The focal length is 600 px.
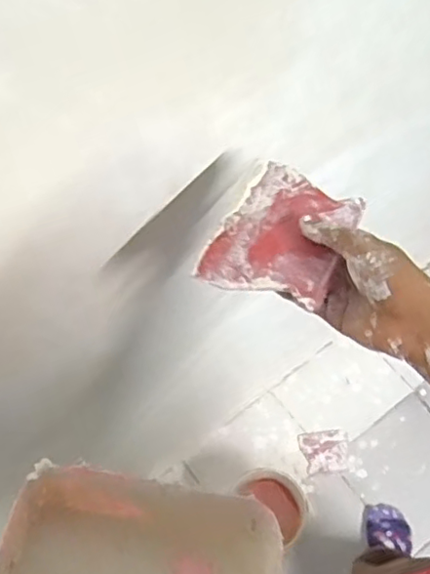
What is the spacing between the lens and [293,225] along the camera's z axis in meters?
0.490

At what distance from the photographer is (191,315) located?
91.5cm

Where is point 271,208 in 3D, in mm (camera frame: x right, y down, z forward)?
(46, -64, 502)

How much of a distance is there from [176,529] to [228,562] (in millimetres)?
46

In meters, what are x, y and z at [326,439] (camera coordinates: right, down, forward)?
(0.286, 0.393, 1.552)

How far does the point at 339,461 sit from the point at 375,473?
100 millimetres

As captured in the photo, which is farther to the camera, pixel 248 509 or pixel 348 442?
pixel 348 442

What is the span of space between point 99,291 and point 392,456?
117.9 centimetres

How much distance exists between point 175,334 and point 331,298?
1.496 ft

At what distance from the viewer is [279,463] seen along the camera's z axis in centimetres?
155.4

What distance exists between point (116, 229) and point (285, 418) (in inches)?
45.25

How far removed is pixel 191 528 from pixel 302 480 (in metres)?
1.127

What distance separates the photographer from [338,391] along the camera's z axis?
1.635m

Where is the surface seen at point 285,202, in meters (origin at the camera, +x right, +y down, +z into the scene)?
(0.058, -0.069, 0.503)

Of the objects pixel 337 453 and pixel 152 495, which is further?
pixel 337 453

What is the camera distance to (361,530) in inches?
57.51

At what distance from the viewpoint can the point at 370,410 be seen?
1624mm

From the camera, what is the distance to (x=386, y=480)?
1544mm

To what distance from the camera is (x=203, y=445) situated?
1547 mm

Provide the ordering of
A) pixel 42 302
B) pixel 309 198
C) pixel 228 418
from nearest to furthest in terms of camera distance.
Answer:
pixel 309 198 < pixel 42 302 < pixel 228 418

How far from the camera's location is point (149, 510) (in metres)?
0.446

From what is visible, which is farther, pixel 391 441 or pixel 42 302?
pixel 391 441

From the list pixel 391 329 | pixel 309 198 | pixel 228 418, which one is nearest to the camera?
pixel 391 329
